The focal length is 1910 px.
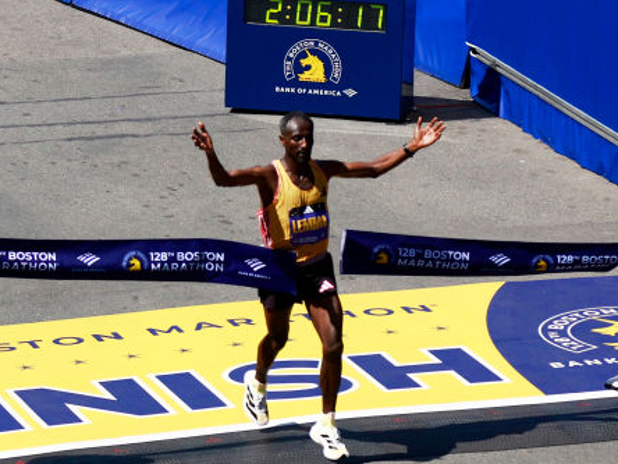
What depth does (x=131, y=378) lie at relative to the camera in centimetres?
1135

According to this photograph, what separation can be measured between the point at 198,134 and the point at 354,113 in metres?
7.36

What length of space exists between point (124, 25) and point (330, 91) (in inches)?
135

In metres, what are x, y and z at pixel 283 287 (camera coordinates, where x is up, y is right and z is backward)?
(-0.29, -0.14, -10.14)

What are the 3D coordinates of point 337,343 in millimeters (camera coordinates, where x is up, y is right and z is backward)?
(-584, 150, -10058)

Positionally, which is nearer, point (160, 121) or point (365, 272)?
point (365, 272)

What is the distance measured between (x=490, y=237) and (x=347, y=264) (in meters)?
3.58

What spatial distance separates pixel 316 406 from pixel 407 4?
648cm

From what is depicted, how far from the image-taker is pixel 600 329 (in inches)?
478

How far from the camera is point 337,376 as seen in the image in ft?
33.0

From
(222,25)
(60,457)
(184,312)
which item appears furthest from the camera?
(222,25)

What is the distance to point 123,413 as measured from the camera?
10.8 metres

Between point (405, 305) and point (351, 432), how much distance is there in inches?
85.8

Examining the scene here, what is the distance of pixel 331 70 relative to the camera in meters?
16.8

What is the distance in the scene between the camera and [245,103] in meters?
16.9

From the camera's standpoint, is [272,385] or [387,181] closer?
[272,385]

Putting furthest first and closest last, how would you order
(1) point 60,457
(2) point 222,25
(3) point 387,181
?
(2) point 222,25 → (3) point 387,181 → (1) point 60,457

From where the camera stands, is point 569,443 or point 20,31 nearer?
point 569,443

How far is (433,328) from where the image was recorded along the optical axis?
480 inches

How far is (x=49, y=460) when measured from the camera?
10.2 metres

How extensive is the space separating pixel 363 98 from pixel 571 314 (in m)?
4.80

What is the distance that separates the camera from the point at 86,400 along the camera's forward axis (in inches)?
434

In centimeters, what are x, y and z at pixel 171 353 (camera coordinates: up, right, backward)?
(-74, -84, -1171)
